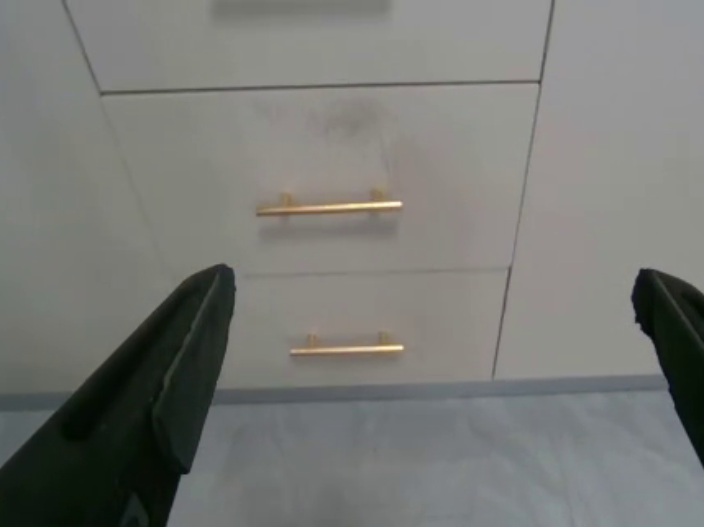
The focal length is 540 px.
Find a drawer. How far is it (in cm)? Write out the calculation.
Position in the image: (179, 43)
Edge pixels: (84, 45), (544, 45)
Apparent size = 544 - 84 = 460 px
True size ~ 38.2 cm
Distance from the camera = focal length * true size / apparent size = 540 * 38.2 / 460 = 44.8 cm
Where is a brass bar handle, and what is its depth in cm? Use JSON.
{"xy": [379, 204], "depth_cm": 54.9}
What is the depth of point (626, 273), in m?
0.63
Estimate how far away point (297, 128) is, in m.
0.50
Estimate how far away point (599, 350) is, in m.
0.73
